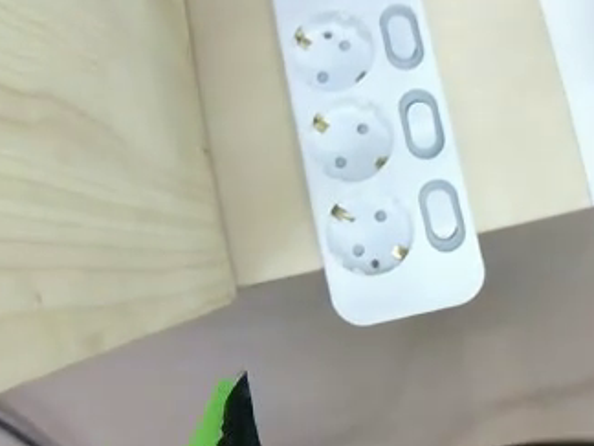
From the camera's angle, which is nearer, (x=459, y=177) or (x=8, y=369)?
(x=8, y=369)

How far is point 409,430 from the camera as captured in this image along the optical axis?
0.373 m

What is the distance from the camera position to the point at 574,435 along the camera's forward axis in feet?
1.185

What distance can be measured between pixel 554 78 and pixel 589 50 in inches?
1.03

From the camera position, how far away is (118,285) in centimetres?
18.0

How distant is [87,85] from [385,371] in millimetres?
255

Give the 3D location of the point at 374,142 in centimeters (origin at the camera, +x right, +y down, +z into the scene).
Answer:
(3.4, -3.6, 29.1)

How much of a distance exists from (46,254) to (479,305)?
28.4 cm

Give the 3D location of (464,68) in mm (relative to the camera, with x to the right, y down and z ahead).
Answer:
(85, -80, 330)

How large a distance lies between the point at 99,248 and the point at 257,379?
0.230 meters

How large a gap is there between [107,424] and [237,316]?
0.363ft

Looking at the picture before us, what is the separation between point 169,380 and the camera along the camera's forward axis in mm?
390

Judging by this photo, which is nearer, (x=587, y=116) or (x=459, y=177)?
(x=459, y=177)

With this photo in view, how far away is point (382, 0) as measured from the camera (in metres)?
0.295

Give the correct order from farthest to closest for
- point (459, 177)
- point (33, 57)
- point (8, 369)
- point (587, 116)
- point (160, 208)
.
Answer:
point (587, 116) → point (459, 177) → point (160, 208) → point (33, 57) → point (8, 369)

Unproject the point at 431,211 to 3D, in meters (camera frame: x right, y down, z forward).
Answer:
(0.059, -0.005, 0.287)

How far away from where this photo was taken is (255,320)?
15.18 inches

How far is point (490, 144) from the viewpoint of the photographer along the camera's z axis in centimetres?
32.6

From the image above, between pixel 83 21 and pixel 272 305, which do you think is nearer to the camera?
pixel 83 21

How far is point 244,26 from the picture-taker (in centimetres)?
34.5

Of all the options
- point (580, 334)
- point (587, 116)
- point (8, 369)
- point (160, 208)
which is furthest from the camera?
point (580, 334)

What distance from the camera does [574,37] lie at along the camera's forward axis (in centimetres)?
32.3

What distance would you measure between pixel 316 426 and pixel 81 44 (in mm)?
270
